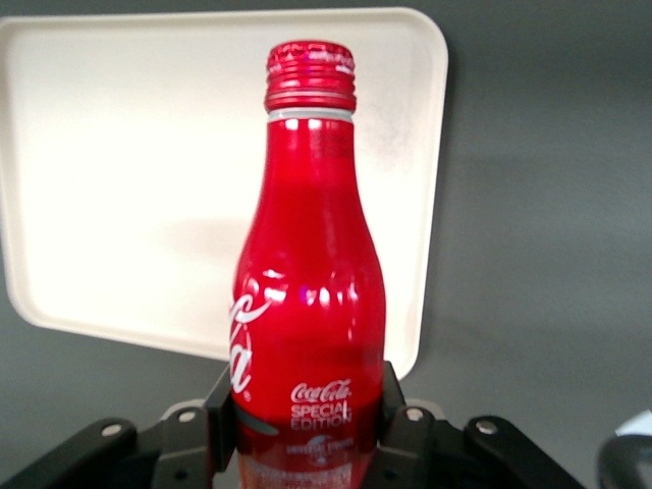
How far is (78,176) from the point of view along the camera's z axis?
13.46 inches

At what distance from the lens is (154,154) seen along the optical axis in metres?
0.322

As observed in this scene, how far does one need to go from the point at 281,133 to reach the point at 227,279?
0.765ft

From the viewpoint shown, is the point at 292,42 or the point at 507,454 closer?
the point at 507,454

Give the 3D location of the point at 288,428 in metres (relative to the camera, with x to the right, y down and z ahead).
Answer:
(-0.012, 0.053, 0.113)

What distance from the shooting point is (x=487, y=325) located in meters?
0.286

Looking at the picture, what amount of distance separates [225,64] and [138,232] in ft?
0.522

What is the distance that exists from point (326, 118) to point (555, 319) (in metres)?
0.245

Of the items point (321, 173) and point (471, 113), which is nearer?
point (321, 173)

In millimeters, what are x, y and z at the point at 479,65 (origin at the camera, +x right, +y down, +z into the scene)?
(99, -120, 260)

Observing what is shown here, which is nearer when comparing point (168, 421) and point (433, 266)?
point (168, 421)

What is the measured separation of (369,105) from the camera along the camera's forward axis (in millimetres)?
278

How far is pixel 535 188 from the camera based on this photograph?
264 millimetres

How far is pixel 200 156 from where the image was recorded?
313 millimetres

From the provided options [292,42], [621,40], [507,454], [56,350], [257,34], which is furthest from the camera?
[56,350]

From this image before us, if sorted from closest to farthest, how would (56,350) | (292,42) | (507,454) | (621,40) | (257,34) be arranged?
(507,454) → (292,42) → (621,40) → (257,34) → (56,350)

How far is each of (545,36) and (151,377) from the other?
16.27 inches

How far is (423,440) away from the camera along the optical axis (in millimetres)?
94

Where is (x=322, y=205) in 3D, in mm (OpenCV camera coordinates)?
(-2, -11, 112)

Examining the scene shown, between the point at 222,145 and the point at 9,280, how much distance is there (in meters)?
0.262

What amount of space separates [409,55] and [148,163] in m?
0.222

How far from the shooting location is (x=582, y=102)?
0.250m

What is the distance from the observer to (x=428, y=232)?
0.926 feet
